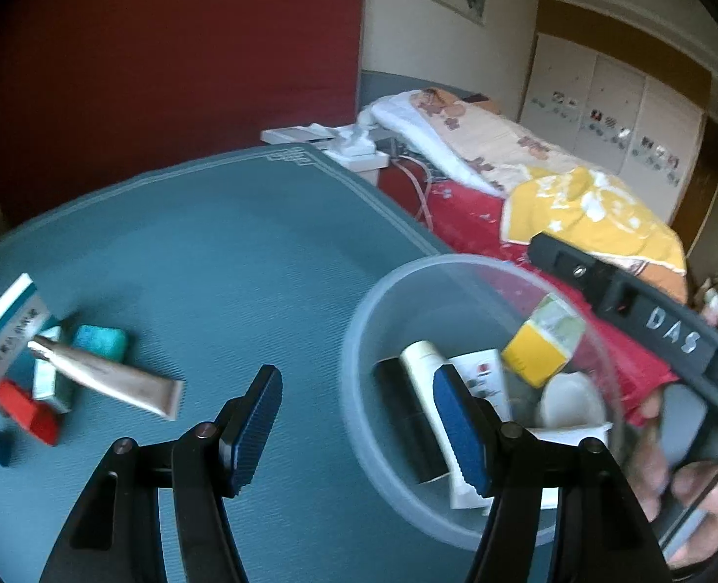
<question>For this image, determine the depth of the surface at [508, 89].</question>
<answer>Seen from the camera, the surface at [508, 89] lies at a depth of 258.8 cm.</answer>
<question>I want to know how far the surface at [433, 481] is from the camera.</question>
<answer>The estimated depth of the surface at [433, 481] from the camera is 14.5 cm.</answer>
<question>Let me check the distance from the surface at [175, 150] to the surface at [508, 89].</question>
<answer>A straight line from the surface at [175, 150] to the surface at [508, 89] would be 345.7 cm long.</answer>
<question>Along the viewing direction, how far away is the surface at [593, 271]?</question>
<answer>The distance between the lens and the surface at [593, 271] is 9.3 cm.</answer>
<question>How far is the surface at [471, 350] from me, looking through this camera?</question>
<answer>The distance from the camera to the surface at [471, 350] is 22.4 cm.</answer>
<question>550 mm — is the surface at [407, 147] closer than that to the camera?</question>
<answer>No</answer>
